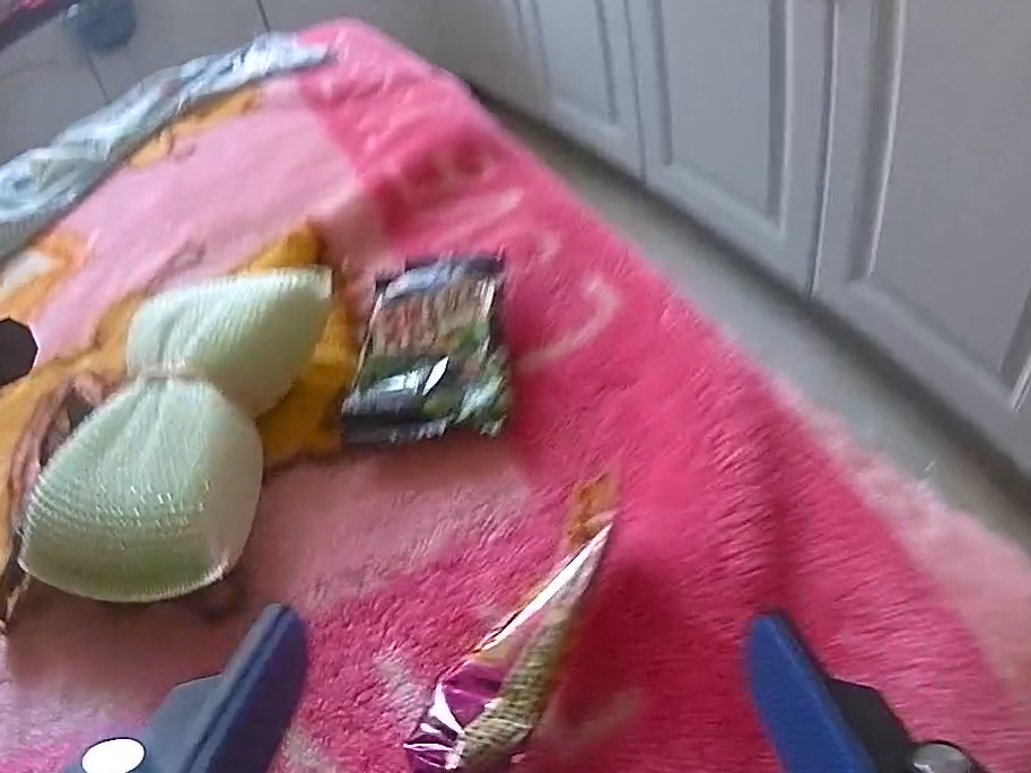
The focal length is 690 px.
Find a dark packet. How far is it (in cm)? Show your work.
Pixel: (434, 365)
Endpoints: (360, 354), (506, 347)
Span in pixels = sqrt((506 - 360)^2 + (354 - 347)^2) = 146 px
Actual span ≈ 4.8 cm
Depth = focal length * actual span / span in pixels = 690 * 4.8 / 146 = 22.7 cm
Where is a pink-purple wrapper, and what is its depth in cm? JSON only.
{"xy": [518, 687], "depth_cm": 13.2}
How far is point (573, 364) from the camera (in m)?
0.218
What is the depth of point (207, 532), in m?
0.166
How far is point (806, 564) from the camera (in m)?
0.158
